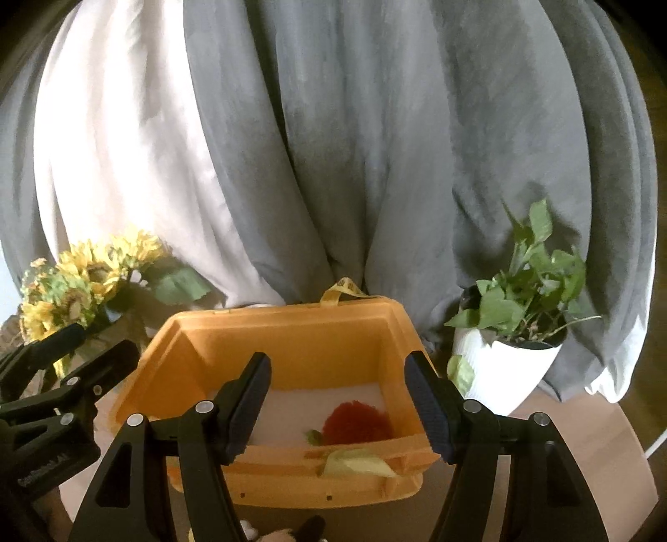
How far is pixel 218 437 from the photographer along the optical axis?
6.3 cm

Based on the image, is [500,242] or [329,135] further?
[500,242]

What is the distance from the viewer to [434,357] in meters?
0.388

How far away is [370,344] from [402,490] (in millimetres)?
182

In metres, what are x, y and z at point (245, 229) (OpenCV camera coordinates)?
(-0.150, -0.094, 0.396)

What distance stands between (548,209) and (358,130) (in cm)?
25.9

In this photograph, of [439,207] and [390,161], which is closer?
[390,161]

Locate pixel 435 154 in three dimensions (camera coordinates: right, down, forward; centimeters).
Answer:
(10.4, -13.9, 23.2)

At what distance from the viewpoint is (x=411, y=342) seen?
0.765ft

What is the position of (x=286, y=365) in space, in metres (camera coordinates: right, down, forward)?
(-0.066, 0.101, 0.320)

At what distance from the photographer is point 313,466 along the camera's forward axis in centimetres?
13.3

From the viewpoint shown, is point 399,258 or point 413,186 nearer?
point 413,186

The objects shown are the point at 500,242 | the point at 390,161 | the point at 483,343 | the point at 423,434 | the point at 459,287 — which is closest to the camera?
the point at 423,434

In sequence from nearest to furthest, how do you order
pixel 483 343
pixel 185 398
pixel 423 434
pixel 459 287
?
pixel 423 434 → pixel 483 343 → pixel 185 398 → pixel 459 287

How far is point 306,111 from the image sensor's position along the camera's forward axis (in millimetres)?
242

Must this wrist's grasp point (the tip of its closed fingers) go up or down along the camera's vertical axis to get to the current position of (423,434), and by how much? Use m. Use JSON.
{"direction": "down", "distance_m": 0.063}

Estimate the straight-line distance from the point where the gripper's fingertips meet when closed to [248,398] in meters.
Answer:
0.057

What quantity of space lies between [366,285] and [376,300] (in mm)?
86

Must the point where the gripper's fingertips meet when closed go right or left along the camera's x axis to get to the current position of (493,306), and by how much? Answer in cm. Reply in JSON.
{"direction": "right", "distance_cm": 12.4}

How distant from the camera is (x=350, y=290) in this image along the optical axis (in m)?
0.289

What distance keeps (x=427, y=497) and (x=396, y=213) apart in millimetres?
321

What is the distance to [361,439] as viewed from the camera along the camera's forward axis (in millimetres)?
234

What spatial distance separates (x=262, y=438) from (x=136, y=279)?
29.7 centimetres

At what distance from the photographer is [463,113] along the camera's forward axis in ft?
0.848

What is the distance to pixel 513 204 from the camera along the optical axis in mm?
253

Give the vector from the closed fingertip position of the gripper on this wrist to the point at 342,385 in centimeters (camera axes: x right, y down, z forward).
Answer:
(0.7, 10.1, 21.4)

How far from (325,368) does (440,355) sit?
19.4cm
